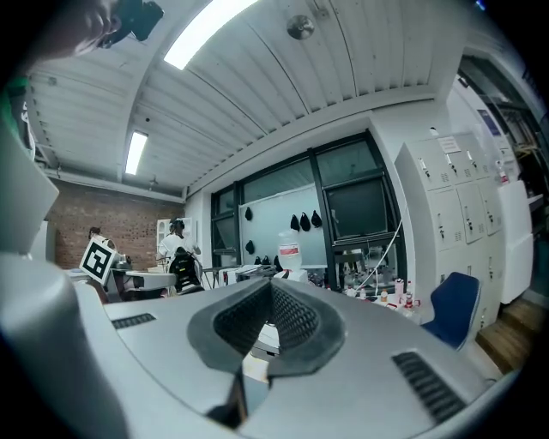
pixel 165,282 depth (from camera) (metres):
0.18
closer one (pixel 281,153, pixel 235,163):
pixel 281,153
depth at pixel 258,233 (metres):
2.38
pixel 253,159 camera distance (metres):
2.20
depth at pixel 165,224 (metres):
2.71
